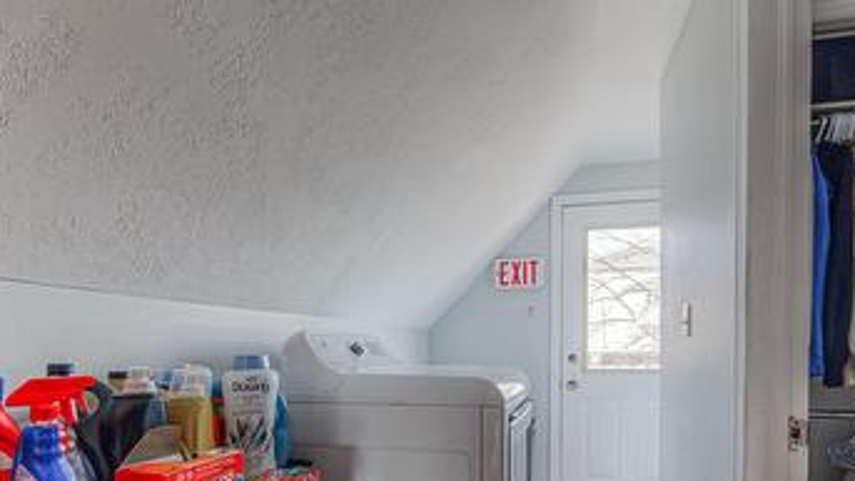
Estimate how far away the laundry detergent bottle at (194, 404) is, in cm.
106.7
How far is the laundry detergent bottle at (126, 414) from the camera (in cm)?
95.6
